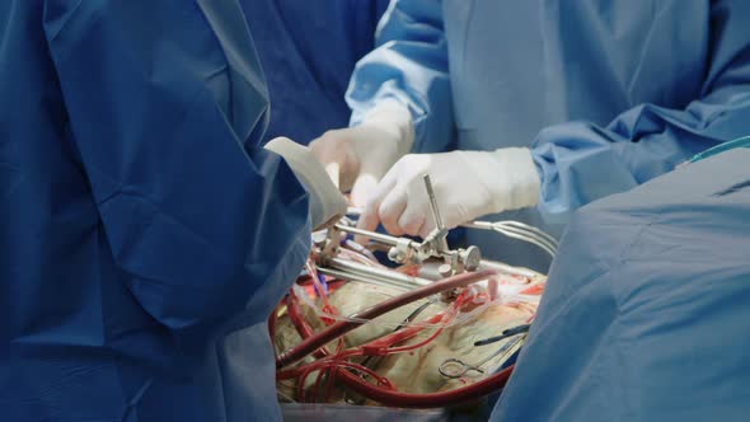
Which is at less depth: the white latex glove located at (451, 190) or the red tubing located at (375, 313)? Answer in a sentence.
Depth-wise, of the white latex glove located at (451, 190) and the red tubing located at (375, 313), the nearer is the red tubing.
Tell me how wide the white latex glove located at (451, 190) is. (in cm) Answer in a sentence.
The white latex glove located at (451, 190) is roughly 8.3 cm across.
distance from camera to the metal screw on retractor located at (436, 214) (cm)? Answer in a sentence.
Seen from the camera, the metal screw on retractor located at (436, 214) lies at a depth of 101.0 cm.
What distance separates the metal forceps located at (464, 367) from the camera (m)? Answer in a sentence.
The metal forceps located at (464, 367) is at a depth of 0.902 m.
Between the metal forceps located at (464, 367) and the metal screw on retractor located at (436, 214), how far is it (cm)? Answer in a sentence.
The straight-line distance between the metal screw on retractor located at (436, 214) and the metal forceps located at (464, 367) is 17.5 cm.
